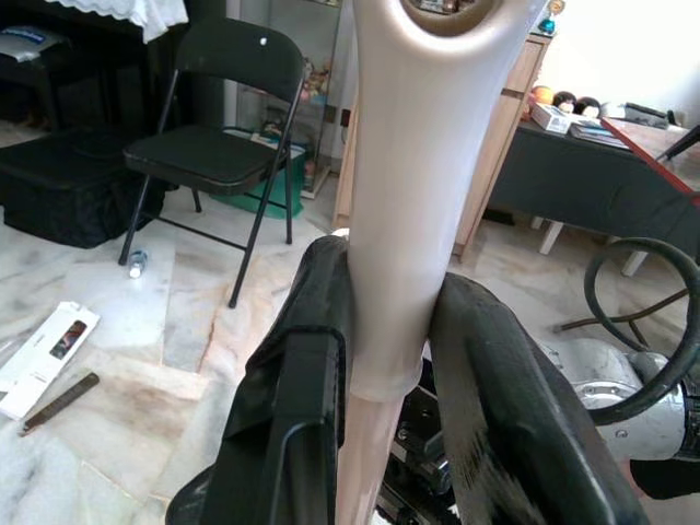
camera depth of the spot at pixel (368, 352) (m): 0.10
further back: the spot at pixel (441, 58) or the spot at pixel (353, 220): spot at pixel (353, 220)
the spot at pixel (558, 394) vs the spot at pixel (193, 409) nearer camera: spot at pixel (558, 394)
